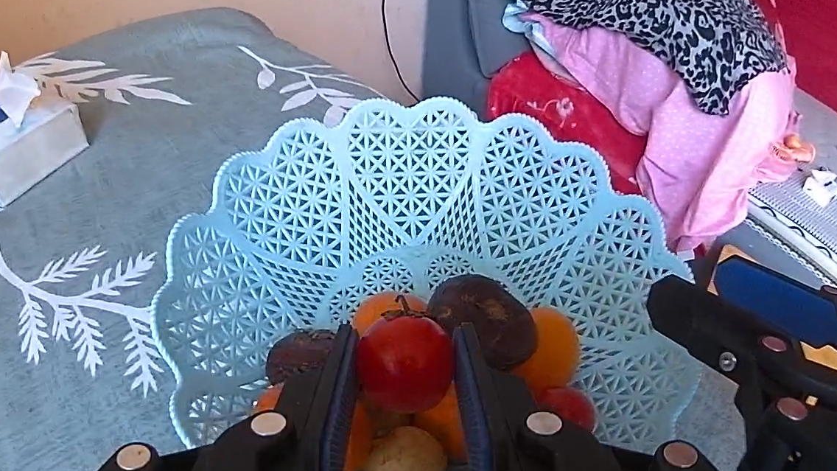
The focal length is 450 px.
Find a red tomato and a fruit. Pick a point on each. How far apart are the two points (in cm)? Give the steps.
Red tomato: at (404, 355), depth: about 11.0 cm
Fruit: at (506, 332), depth: about 15.0 cm
Offset across the image: about 3.5 cm
Depth offset = 15.0 - 11.0 = 4.0 cm
Straight-line distance = sqrt(offset across the image^2 + depth offset^2) = sqrt(3.5^2 + 4.0^2) = 5.3 cm
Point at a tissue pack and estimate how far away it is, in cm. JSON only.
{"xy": [19, 133], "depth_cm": 23.0}
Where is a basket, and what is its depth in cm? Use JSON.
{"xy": [408, 199], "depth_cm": 24.5}
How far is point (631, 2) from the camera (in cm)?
101.4
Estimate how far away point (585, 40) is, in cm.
113.7
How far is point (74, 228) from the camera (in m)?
0.232
